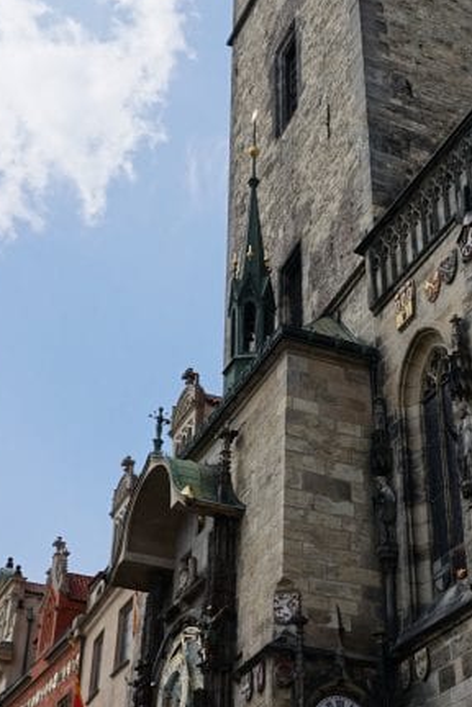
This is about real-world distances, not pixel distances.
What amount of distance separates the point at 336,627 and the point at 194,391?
42.9ft

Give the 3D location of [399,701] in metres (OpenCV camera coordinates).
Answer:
(2.17, 4.63, 15.20)

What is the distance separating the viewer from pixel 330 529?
16.7 meters

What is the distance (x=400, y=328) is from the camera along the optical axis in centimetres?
1801

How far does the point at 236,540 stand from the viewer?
59.1 ft

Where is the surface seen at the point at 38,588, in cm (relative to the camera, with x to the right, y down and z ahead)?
(-719, 861, 4263)

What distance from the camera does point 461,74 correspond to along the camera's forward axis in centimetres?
2394

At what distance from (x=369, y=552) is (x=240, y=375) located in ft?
19.2

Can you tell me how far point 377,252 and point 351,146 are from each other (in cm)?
377

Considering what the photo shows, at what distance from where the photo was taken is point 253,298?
2358cm

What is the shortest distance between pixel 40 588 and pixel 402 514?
93.1 ft

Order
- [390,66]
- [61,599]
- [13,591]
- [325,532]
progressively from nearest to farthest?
[325,532], [390,66], [61,599], [13,591]

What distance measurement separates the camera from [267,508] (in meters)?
17.1

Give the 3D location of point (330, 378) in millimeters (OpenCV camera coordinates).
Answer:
(1478, 401, 18100)

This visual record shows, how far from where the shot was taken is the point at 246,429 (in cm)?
1898

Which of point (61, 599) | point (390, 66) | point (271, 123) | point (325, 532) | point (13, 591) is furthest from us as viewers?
point (13, 591)

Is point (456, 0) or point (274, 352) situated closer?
point (274, 352)

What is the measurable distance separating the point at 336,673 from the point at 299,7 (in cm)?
1780

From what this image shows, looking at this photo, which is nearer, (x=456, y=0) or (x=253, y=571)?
(x=253, y=571)

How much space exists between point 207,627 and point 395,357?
16.5ft

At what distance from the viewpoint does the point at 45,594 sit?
4144 centimetres

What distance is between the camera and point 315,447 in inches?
681

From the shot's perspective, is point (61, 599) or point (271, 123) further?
point (61, 599)
